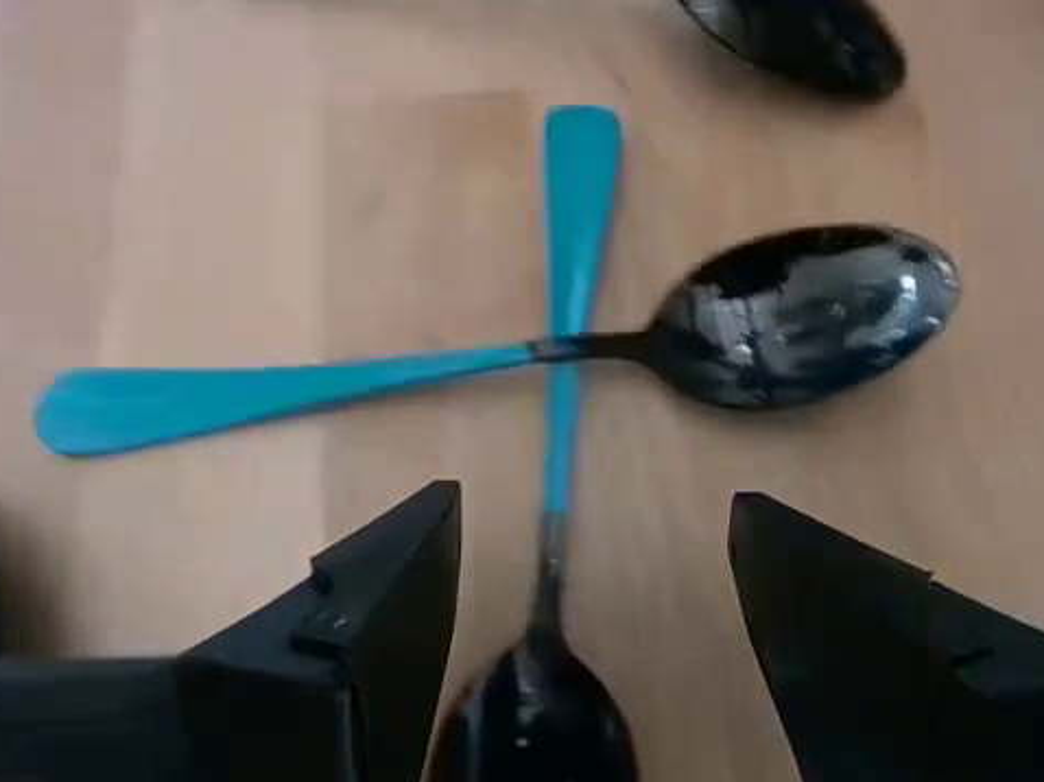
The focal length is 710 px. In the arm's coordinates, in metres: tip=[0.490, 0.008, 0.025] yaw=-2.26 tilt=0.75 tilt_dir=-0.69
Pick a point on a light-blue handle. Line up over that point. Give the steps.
Light-blue handle: pixel (114, 411)
Spot straight below the gripper: (604, 552)
Offset right in the picture ≈ -0.096 m
Offset up in the picture ≈ 0.027 m
Picture right, in the arm's axes = (cos(yaw), sin(yaw)) = (cos(-2.26), sin(-2.26)) = (-0.636, -0.772)
Picture up, in the arm's axes = (-sin(yaw), cos(yaw)) = (0.772, -0.636)
Move = offset right · picture right + offset up · picture up = -0.096 · (-0.636, -0.772) + 0.027 · (0.772, -0.636) = (0.082, 0.057) m
Goal = tip + move = (0.490, 0.008) + (0.082, 0.057) = (0.572, 0.065) m
Distance to move = √(0.082² + 0.057²) = 0.100 m
Lined up before the move (within 0.02 m)? 0.100 ≥ 0.02, so no
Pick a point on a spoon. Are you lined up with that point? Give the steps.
Spoon: pixel (798, 315)
Spot straight below the gripper: (604, 552)
Offset right in the picture ≈ 0.033 m
Offset up in the picture ≈ 0.036 m
Picture right, in the arm's axes = (cos(yaw), sin(yaw)) = (cos(-2.26), sin(-2.26)) = (-0.636, -0.772)
Picture up, in the arm's axes = (-sin(yaw), cos(yaw)) = (0.772, -0.636)
Move = offset right · picture right + offset up · picture up = 0.033 · (-0.636, -0.772) + 0.036 · (0.772, -0.636) = (0.007, -0.048) m
Goal = tip + move = (0.490, 0.008) + (0.007, -0.048) = (0.497, -0.040) m
Distance to move = √(0.007² + (-0.048)²) = 0.049 m
Lined up (within 0.02 m)? 0.049 ≥ 0.02, so no
